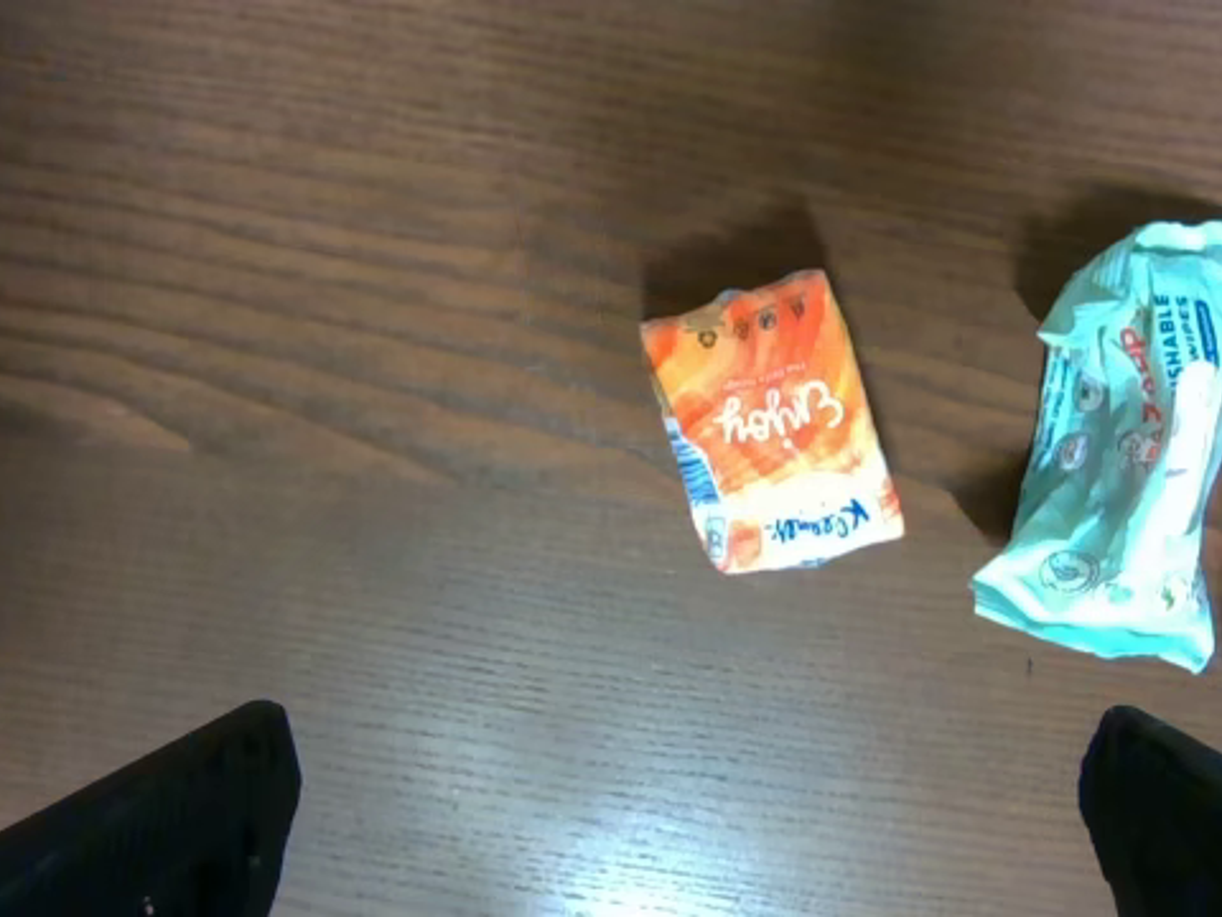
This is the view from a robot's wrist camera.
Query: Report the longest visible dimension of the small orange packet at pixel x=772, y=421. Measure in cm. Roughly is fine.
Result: Approximately 7 centimetres
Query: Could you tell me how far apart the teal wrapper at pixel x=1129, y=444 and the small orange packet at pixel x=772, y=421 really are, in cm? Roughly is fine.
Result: Approximately 9 centimetres
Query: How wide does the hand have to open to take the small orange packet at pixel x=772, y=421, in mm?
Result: Approximately 51 millimetres
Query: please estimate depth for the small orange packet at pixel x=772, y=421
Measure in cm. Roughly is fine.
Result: Approximately 21 centimetres
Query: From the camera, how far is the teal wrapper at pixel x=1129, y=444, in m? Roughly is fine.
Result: Approximately 0.21 metres
